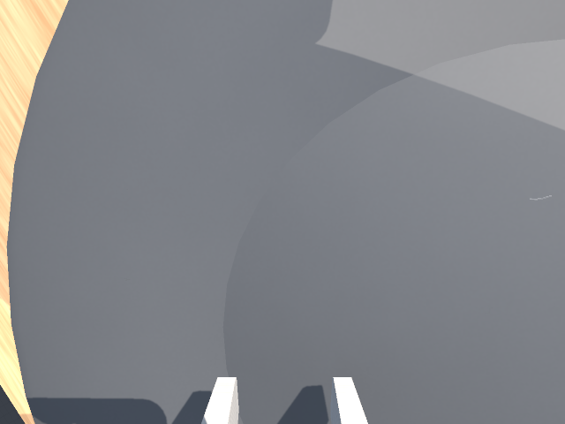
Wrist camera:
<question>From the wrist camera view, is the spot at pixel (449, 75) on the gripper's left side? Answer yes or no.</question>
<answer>No.</answer>
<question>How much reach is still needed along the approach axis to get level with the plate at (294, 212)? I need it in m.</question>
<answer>0.017 meters.</answer>
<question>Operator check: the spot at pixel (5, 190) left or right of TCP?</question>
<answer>Left.</answer>
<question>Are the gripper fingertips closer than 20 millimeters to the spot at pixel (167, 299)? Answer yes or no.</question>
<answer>No.</answer>
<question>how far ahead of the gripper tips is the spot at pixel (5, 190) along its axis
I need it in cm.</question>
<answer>4.6 centimeters.</answer>
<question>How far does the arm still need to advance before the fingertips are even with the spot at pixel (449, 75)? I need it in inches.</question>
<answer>0.6 inches.</answer>
